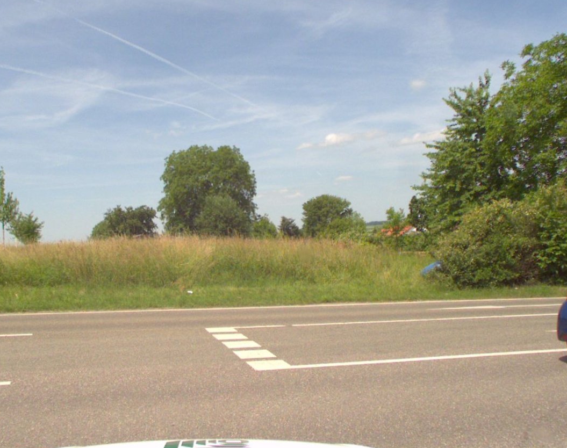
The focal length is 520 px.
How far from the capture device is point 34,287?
12.4m

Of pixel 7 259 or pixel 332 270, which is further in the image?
pixel 332 270

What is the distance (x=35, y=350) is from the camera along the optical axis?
678cm

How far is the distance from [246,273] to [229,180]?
59.3m

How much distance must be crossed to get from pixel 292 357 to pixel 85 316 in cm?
529

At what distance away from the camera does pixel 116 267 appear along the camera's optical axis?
13.9 m

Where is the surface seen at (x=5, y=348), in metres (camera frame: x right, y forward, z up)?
(-3.93, 6.75, -1.73)

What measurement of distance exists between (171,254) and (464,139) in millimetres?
17986

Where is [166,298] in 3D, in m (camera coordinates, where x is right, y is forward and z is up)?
(-3.01, 12.78, -1.86)

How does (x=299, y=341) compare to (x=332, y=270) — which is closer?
(x=299, y=341)

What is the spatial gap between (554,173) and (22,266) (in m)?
22.6

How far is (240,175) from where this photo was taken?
7359cm

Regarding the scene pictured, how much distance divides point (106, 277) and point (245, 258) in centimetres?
451

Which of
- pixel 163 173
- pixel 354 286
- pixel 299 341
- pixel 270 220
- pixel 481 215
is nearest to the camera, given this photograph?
pixel 299 341

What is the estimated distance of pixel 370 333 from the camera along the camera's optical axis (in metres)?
8.71

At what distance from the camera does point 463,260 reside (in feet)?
51.8

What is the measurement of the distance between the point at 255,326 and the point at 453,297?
7.65m

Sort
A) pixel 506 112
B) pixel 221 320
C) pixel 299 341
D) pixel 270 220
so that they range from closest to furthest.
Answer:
pixel 299 341
pixel 221 320
pixel 506 112
pixel 270 220

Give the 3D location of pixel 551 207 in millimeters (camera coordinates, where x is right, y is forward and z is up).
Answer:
(7823, 17264, 475)

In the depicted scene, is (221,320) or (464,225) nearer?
(221,320)

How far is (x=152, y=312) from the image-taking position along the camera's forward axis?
1109 centimetres

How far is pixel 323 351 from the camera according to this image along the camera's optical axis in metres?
7.30

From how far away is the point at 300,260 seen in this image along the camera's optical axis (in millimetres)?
16336
